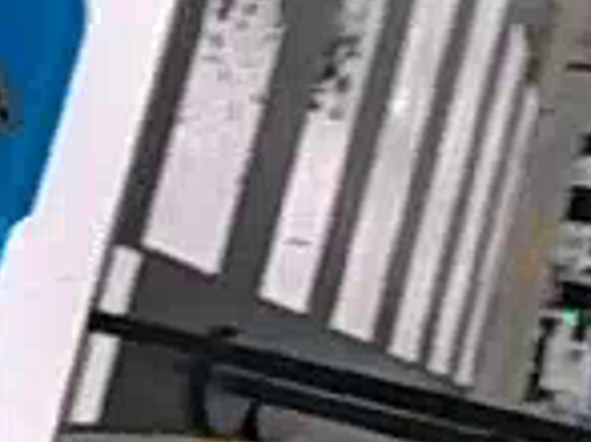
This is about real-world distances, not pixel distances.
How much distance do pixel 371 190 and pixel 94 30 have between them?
2.97 m

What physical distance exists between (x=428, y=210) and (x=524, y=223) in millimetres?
2883

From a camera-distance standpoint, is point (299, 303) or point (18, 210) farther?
point (299, 303)

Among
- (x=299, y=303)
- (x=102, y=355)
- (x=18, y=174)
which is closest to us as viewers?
(x=18, y=174)

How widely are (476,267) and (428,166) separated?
5.937 ft

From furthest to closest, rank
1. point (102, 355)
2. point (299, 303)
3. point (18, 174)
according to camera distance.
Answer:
1. point (299, 303)
2. point (102, 355)
3. point (18, 174)

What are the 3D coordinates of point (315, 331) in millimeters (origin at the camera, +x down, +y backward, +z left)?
(416, -3234, -76)

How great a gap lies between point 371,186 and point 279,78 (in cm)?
103.1

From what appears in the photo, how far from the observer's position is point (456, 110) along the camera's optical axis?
446.2 cm

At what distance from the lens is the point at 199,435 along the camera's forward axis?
2.49 metres

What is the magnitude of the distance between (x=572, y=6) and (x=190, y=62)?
18.748 feet

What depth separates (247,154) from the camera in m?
2.47

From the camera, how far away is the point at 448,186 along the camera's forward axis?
466.1 cm

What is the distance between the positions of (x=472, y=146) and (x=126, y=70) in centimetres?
448.3

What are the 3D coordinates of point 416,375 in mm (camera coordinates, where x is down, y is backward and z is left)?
(871, -4820, -676)

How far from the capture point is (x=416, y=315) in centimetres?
452.9

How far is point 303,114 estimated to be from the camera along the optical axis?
277.2 cm

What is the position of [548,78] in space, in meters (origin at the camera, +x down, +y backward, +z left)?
(-1.087, -6.823, -1.952)

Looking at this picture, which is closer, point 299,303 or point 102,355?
point 102,355

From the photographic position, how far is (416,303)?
176.85 inches

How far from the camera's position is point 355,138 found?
10.605ft

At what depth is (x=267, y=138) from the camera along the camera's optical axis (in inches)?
100.78
